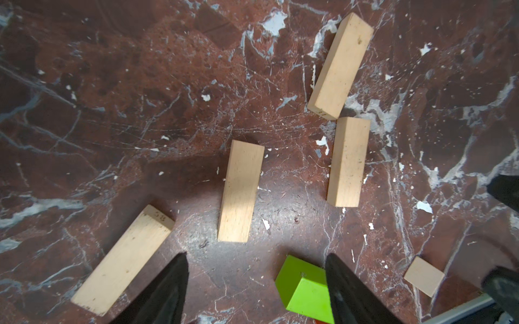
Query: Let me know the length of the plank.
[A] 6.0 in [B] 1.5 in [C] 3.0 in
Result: [C] 3.0 in
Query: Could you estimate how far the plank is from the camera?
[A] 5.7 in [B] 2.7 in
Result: [A] 5.7 in
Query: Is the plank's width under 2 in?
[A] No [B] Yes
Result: [B] Yes
